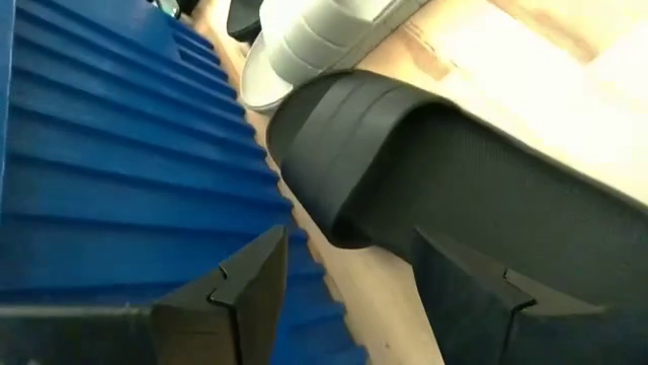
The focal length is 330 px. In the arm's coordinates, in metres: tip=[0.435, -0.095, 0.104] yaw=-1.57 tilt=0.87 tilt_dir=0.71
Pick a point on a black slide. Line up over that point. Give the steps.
Black slide: at (520, 238)
Where the gripper would land: (459, 256)
Offset right in the picture ≈ 0.037 m
Offset up in the picture ≈ 0.006 m
Picture right, in the arm's axes = (cos(yaw), sin(yaw)) = (cos(-1.57), sin(-1.57)) = (0.001, -1.000)
Picture up, in the arm's axes = (-sin(yaw), cos(yaw)) = (1.000, 0.001)
Move = offset right × picture right + offset up × picture up = 0.037 × (0.001, -1.000) + 0.006 × (1.000, 0.001) = (0.006, -0.037) m
Target = tip + move = (0.435, -0.095) + (0.006, -0.037) = (0.441, -0.132) m
Length of the move = √(0.006² + (-0.037)²) = 0.037 m
Lined up already (within 0.02 m)? 0.037 ≥ 0.02, so no
